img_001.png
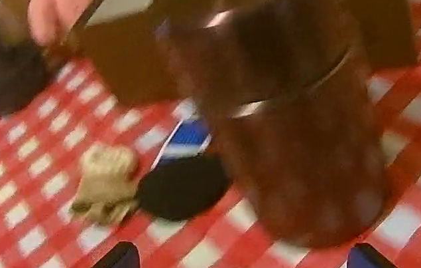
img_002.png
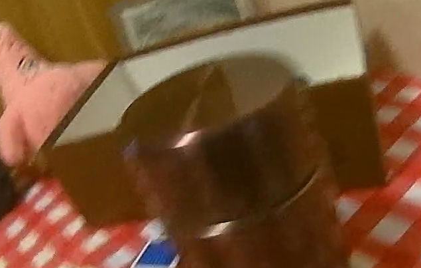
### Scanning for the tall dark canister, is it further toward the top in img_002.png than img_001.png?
no

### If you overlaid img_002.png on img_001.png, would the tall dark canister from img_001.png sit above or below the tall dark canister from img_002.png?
above

